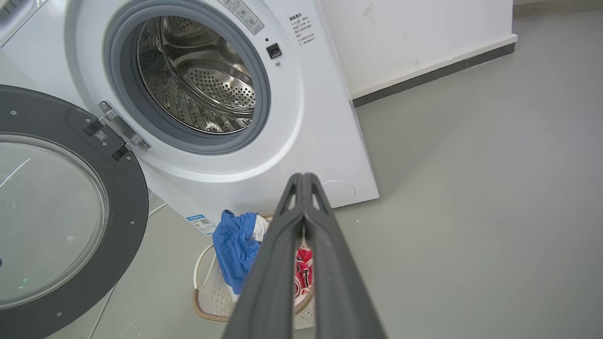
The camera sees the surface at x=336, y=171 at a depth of 59.2 centimeters.
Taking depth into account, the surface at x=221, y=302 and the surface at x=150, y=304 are 38.2 centimeters apart.
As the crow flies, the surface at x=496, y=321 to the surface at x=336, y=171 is 42.2 centimeters.
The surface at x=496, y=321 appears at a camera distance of 39.6 centimeters.
